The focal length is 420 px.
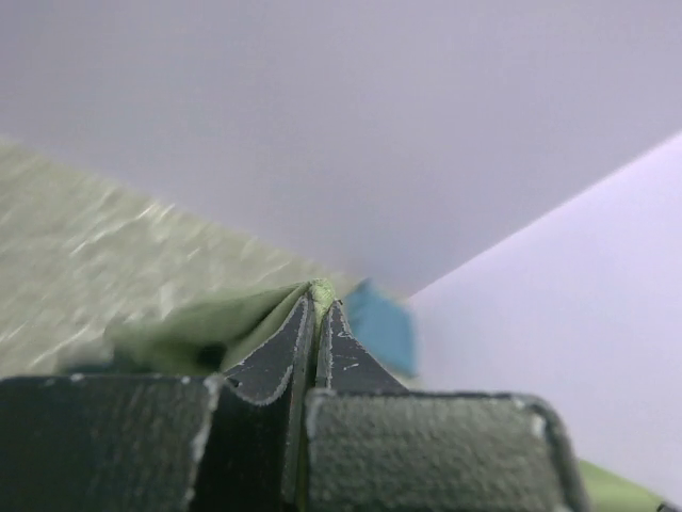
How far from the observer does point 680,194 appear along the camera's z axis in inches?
29.85

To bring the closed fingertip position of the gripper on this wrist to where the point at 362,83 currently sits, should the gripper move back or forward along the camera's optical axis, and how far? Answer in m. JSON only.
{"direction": "forward", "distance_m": 0.488}

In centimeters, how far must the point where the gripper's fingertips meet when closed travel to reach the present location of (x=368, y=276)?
92.8

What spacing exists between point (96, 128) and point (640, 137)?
970 millimetres

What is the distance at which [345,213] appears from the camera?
2.854 feet

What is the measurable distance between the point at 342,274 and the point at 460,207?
330mm

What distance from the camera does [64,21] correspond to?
52.0 centimetres

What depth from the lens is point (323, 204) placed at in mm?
841

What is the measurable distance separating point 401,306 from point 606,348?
50.9 centimetres

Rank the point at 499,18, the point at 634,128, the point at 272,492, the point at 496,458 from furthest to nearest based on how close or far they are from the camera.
the point at 634,128
the point at 499,18
the point at 272,492
the point at 496,458

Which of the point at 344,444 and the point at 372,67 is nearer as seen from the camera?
the point at 344,444

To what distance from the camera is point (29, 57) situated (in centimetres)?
54.8

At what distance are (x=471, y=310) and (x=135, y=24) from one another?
0.87 m

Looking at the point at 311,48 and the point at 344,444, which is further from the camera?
the point at 311,48

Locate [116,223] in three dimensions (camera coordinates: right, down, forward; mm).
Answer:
(-373, -59, 694)

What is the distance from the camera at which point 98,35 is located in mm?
537

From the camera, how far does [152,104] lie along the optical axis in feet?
2.04

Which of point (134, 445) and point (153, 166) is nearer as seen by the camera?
point (134, 445)

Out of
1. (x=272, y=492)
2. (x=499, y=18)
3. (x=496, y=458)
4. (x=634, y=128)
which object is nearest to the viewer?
(x=496, y=458)

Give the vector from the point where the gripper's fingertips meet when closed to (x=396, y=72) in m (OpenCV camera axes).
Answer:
(0.093, -0.300, 0.478)

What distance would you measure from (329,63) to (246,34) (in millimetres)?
122

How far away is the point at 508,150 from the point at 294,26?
0.46 m

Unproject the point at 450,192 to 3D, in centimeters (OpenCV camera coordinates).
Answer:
(22.7, -13.6, 85.6)

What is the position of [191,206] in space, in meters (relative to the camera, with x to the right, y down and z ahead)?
(-0.285, -0.100, 0.800)

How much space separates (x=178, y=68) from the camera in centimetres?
58.4

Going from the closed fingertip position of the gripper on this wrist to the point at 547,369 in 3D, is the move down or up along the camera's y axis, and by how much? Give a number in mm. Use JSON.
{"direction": "down", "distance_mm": 205}

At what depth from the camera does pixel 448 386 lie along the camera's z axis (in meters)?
0.99
